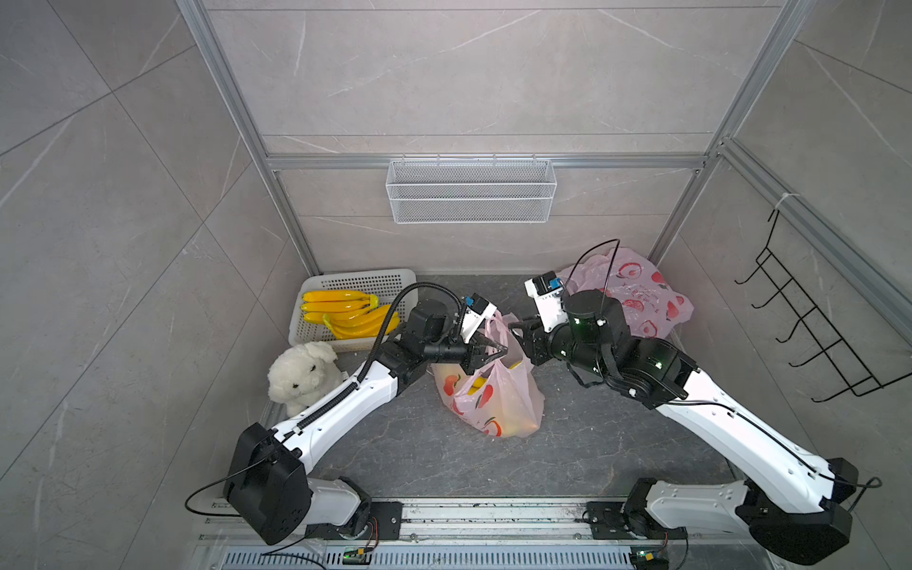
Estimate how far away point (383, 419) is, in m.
0.903
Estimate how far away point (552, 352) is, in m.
0.559
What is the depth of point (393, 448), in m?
0.856
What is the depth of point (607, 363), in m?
0.463
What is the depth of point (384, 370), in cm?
55.1
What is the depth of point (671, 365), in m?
0.442
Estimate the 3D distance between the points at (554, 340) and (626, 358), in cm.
11.0
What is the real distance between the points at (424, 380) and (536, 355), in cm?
48.1
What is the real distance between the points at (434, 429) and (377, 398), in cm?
39.0
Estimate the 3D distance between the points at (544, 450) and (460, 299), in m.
0.464
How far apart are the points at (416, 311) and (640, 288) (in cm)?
76.7
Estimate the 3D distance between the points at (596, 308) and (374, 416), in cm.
67.2
